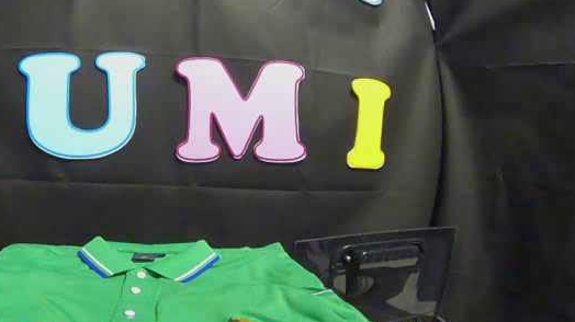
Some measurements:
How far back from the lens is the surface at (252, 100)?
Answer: Around 99.6 cm.
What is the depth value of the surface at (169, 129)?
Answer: Around 90.2 cm.
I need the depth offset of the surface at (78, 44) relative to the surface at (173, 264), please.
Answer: Around 42.5 cm.
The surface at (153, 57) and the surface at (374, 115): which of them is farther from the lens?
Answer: The surface at (374, 115).
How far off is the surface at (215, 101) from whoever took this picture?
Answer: Around 95.4 cm.
